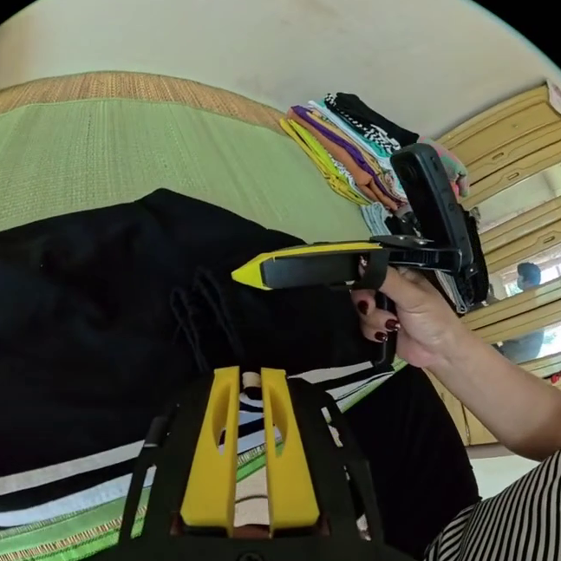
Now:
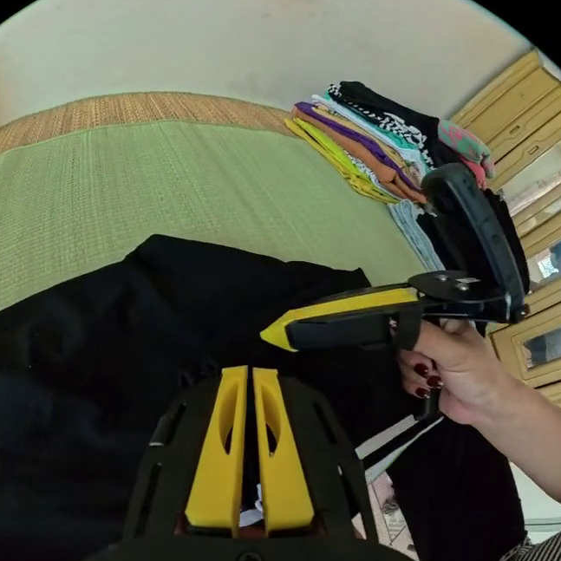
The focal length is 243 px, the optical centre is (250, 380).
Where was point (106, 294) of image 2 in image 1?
[116, 223]
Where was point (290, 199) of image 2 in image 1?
[274, 186]
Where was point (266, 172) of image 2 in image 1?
[256, 161]
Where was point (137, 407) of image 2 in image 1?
[132, 314]
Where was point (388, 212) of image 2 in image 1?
[359, 212]
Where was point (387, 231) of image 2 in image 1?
[356, 226]
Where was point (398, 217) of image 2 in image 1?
[368, 217]
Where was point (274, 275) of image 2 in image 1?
[256, 236]
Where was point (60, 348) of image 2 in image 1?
[69, 258]
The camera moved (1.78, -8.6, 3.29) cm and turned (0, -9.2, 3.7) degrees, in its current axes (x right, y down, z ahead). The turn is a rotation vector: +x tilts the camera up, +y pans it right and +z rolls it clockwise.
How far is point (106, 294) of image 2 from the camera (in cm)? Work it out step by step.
In image 1: (116, 223)
Lens distortion: too large to triangulate
Depth by eye: about 21.7 cm
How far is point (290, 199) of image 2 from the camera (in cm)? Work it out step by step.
In image 1: (274, 186)
Lens distortion: too large to triangulate
Depth by eye: about 40.1 cm
